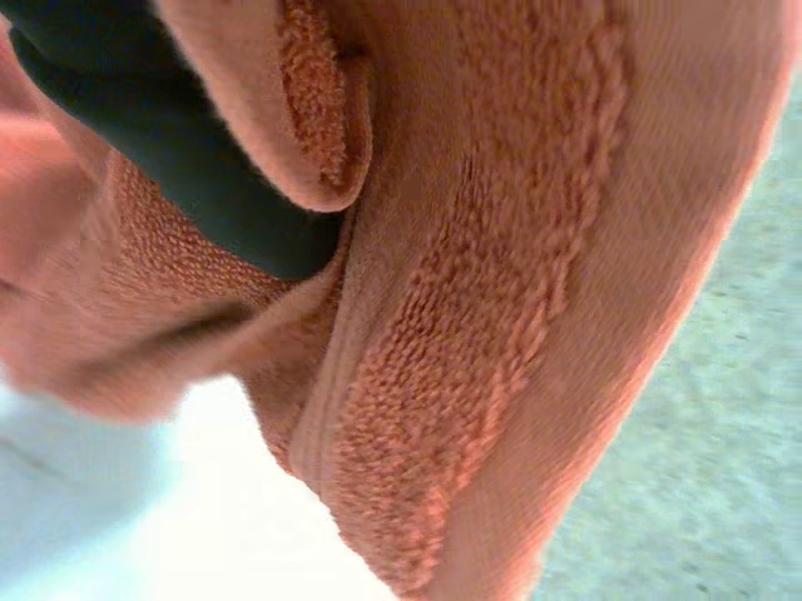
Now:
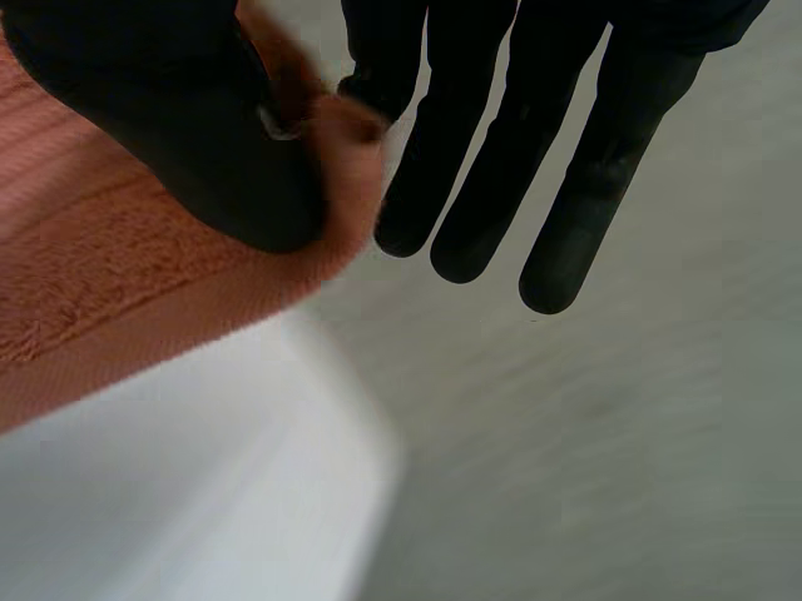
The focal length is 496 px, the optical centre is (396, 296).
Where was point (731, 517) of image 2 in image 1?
out of view
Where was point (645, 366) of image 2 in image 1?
out of view
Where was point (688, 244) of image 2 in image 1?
out of view
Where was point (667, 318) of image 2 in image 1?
out of view
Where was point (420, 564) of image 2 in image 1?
out of view
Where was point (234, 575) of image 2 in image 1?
out of view
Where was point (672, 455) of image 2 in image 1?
out of view
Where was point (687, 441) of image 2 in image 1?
out of view
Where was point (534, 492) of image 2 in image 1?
out of view
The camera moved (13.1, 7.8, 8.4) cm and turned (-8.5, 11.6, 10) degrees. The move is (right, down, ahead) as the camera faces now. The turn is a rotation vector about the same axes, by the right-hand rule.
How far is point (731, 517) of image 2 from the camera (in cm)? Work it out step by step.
Same point in image 1: out of view, so can't triangulate
Depth: about 58.2 cm
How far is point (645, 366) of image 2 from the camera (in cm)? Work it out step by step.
Same point in image 1: out of view, so can't triangulate
Depth: about 55.4 cm
